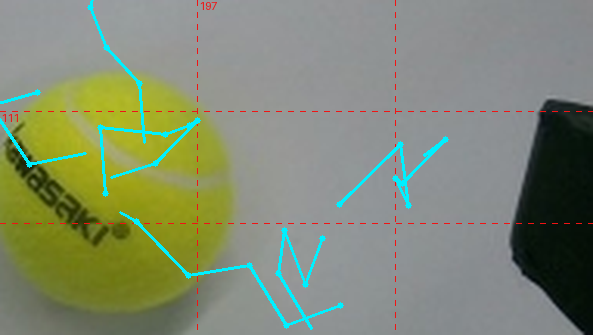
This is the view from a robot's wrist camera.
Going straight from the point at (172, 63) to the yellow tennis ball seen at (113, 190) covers 0.098 m.
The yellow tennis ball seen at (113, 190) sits 0.153 m from the camera.
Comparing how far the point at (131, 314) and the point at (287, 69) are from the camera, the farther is the point at (287, 69).
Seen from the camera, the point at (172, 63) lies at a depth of 0.241 m.
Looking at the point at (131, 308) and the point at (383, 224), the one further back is the point at (383, 224).
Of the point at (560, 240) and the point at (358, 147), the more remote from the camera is the point at (358, 147).
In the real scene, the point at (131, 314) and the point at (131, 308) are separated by 0.032 m, point to point.
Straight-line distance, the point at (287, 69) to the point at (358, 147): 0.039 m.
